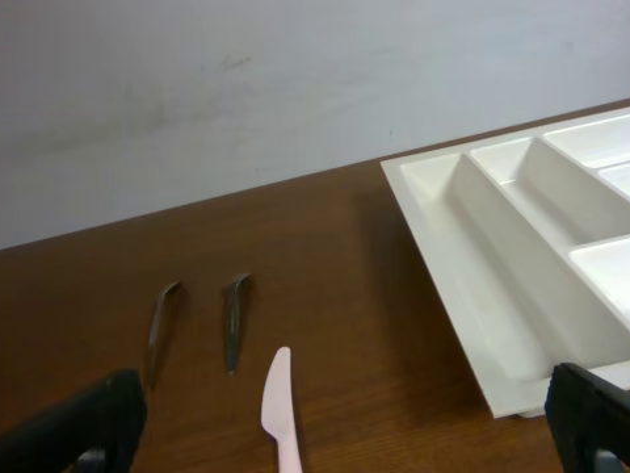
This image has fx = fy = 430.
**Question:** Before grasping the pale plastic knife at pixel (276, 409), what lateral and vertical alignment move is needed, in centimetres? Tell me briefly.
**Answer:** Go 5.0cm to the left and 16.1cm down.

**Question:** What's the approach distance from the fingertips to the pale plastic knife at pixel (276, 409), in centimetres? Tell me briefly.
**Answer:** 13.9cm.

